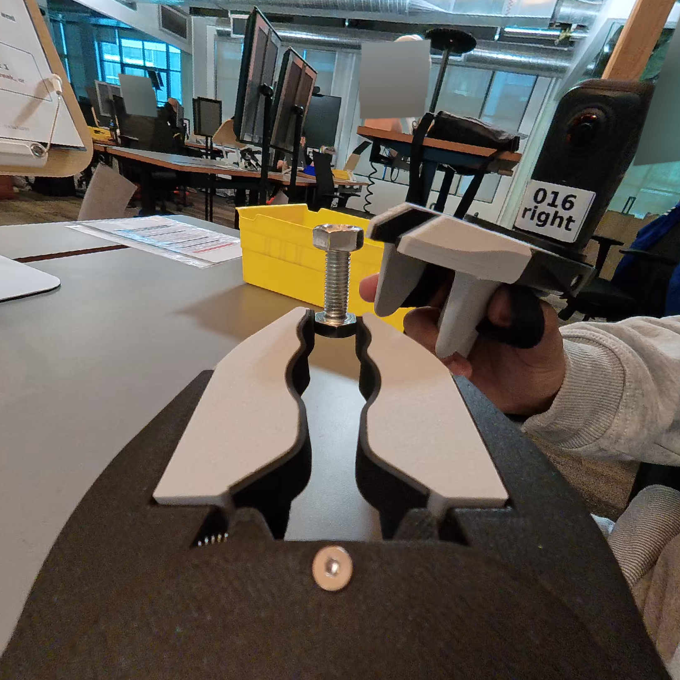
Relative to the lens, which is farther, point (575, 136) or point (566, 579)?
point (575, 136)

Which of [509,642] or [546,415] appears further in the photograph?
[546,415]

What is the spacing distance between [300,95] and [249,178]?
5.282 ft

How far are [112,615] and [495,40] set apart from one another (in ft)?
21.910

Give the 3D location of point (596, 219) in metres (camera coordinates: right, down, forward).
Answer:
(0.148, -0.070, 0.196)

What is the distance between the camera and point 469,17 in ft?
13.186

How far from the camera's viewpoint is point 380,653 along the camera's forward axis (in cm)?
4.2

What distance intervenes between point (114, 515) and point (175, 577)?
0.067 ft

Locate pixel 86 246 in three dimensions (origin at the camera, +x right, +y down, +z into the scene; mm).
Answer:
(-392, -144, 514)

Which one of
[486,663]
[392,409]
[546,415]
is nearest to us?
[486,663]

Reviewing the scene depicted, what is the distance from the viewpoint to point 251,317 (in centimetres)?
40.3

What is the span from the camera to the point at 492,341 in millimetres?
210

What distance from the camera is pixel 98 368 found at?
27.2cm

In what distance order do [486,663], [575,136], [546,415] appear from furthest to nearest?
[546,415] > [575,136] > [486,663]

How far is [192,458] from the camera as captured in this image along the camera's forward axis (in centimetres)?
7.0

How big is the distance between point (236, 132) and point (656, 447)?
1196mm

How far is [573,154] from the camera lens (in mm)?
189

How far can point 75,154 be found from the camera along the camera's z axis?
1.164ft

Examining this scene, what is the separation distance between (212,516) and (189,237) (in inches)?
27.94

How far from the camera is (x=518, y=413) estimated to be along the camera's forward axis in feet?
0.787

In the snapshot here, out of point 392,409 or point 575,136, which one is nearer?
point 392,409

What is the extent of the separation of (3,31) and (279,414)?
469 mm

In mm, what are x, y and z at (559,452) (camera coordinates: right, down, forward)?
(927, 475, 1428)
